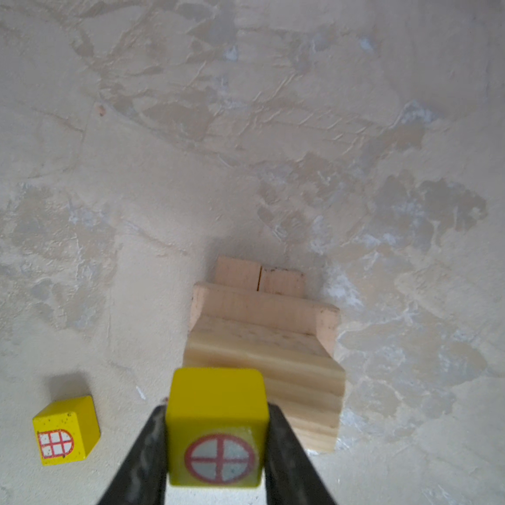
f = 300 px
Prompt: In the image, to point at the yellow cube @ column 218, row 422, up or down for the end effector?
A. up B. down
Response: A

